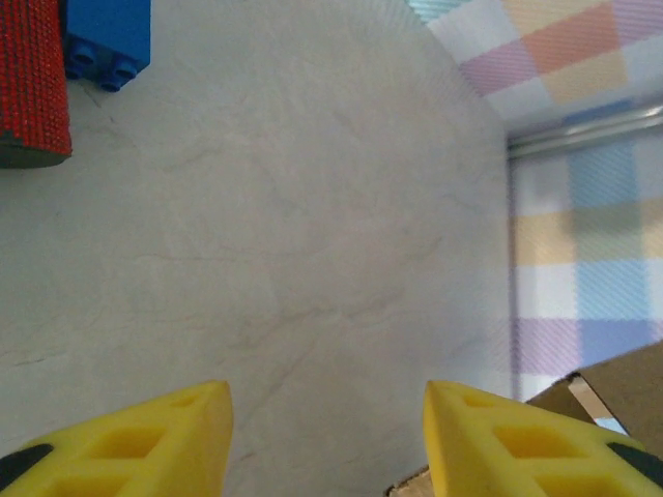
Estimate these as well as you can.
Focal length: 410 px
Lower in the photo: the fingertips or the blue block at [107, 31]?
The fingertips are lower in the photo.
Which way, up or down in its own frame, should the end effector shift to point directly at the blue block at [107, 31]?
For pointing at the blue block at [107, 31], the required vertical shift in the gripper's frame is up.
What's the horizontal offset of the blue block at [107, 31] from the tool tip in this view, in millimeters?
Measured sideways from the fingers, the position of the blue block at [107, 31] is 87 millimeters to the left.
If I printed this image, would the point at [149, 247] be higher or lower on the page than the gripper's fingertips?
In the image, the point at [149, 247] appears higher than the gripper's fingertips.
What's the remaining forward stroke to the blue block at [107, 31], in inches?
The remaining forward travel before the fingers are even with the blue block at [107, 31] is 4.4 inches.
